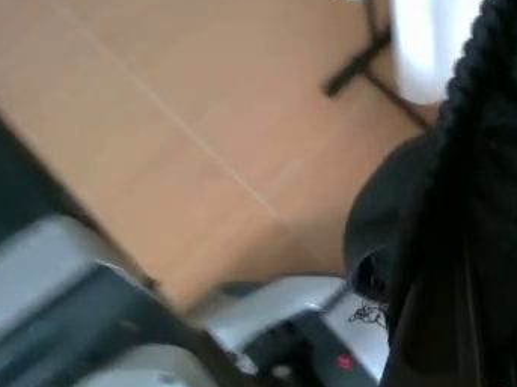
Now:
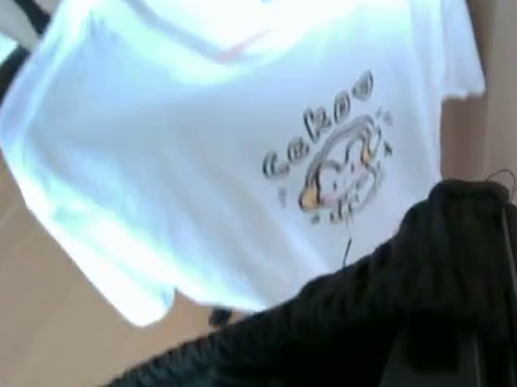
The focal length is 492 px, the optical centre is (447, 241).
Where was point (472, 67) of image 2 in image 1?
out of view
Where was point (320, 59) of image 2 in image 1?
out of view
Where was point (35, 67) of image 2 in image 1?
out of view
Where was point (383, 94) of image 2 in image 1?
out of view
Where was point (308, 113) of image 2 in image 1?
out of view
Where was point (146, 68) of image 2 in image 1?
out of view
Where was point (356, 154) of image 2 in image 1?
out of view
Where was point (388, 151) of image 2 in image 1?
out of view
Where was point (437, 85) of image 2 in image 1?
out of view
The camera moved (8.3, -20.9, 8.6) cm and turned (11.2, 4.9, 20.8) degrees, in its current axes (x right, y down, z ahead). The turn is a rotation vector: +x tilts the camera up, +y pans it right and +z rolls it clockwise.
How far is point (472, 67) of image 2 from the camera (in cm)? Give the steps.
Same point in image 1: out of view, so can't triangulate
Depth by eye ≈ 68.7 cm
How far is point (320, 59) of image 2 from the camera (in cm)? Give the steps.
Same point in image 1: out of view, so can't triangulate
Depth by eye ≈ 50.9 cm
